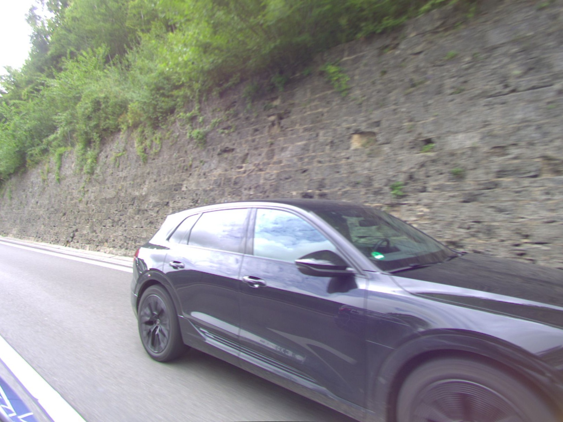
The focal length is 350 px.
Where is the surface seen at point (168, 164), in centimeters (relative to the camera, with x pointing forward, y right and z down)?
(1128, -366, -146)

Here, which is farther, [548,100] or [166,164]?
[166,164]

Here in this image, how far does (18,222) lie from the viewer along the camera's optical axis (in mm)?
23313

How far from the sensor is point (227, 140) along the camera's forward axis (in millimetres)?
9482

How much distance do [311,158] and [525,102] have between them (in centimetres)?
368

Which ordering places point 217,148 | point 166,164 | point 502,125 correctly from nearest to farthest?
point 502,125, point 217,148, point 166,164

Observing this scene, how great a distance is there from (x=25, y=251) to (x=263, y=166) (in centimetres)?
1338

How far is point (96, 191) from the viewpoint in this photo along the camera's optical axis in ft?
48.9

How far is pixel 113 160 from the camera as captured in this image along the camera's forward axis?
46.8 ft

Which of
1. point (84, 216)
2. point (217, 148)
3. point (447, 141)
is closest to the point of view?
point (447, 141)

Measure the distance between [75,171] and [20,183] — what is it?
39.5 feet

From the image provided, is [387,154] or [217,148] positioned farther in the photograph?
[217,148]

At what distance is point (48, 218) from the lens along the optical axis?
1884 centimetres

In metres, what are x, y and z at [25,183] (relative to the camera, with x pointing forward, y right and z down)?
(24.52, -18.09, -1.87)

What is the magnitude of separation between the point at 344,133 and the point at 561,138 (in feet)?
11.1

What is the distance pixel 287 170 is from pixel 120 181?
27.8 feet

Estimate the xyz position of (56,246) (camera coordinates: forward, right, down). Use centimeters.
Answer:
(1646, -1064, 163)

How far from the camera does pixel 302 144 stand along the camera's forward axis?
7633 millimetres

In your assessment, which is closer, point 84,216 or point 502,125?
point 502,125

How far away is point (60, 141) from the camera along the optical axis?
69.7ft

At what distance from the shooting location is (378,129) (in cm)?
647

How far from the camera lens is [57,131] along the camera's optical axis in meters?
24.8

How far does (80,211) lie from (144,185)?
5770mm
